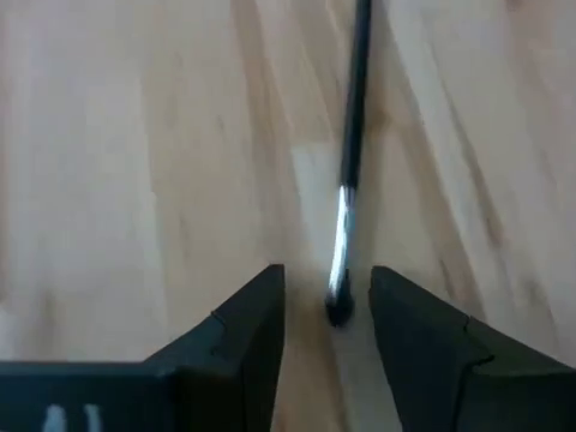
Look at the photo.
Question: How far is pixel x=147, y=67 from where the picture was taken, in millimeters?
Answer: 134 millimeters

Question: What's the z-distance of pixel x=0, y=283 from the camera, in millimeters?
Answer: 114 millimeters

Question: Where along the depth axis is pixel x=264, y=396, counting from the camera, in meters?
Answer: 0.075 meters

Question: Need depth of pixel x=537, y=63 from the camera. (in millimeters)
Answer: 129 millimeters

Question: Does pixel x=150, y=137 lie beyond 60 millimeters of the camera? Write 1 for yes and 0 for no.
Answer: 1

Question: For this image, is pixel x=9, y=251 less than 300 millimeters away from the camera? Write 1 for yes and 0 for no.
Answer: 1

